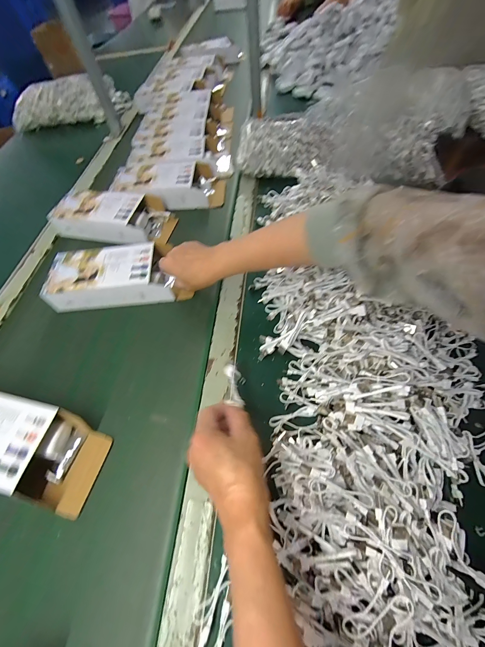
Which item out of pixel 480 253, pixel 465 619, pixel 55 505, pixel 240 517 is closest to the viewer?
pixel 480 253

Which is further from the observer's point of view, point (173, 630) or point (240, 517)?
point (173, 630)

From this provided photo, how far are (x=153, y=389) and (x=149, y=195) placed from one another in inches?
16.36

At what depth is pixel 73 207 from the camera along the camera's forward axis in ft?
1.89

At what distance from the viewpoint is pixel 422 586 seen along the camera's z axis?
248 millimetres

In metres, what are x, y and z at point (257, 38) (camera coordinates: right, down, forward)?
(0.035, -0.694, 0.654)

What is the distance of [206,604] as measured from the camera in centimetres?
27.5

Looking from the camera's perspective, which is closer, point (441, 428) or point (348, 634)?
point (348, 634)

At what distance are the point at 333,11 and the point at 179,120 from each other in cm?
65.4

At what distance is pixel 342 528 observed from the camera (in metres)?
0.28

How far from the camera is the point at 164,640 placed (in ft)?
0.89

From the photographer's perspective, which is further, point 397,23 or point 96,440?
point 397,23

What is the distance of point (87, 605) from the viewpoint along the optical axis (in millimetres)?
303

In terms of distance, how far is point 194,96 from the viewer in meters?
0.83

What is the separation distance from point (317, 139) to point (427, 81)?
1.135ft

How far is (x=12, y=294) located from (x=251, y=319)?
0.48 m

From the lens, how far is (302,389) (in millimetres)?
379

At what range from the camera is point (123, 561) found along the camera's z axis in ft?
1.14

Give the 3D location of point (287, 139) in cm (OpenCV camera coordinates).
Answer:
(9.7, -39.6, 57.8)

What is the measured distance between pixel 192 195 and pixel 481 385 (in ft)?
2.05

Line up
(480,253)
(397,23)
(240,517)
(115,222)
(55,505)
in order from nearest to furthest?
(480,253)
(240,517)
(55,505)
(115,222)
(397,23)

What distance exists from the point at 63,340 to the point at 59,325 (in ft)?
0.11

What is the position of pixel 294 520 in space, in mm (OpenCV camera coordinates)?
(55, 207, 283)
